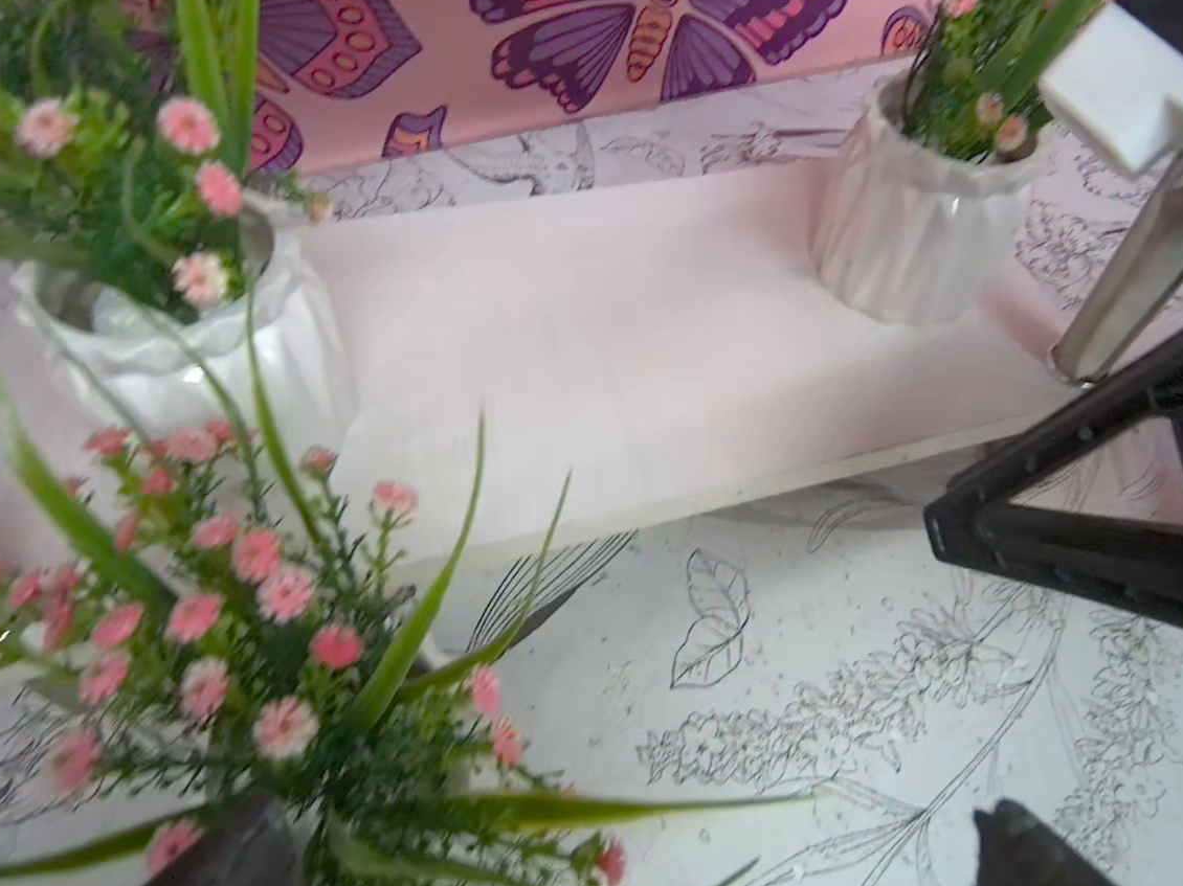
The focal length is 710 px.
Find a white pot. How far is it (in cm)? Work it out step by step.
Pixel: (917, 227)
Edges: (834, 173), (1012, 248)
Apparent size = sqrt((1012 - 834)**2 + (248 - 173)**2) = 193 px
Real size ~ 8.7 cm
Distance from the camera = focal length * real size / apparent size = 710 * 8.7 / 193 = 32.0 cm
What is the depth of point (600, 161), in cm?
53.4
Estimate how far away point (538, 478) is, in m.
0.284
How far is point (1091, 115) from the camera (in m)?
0.164
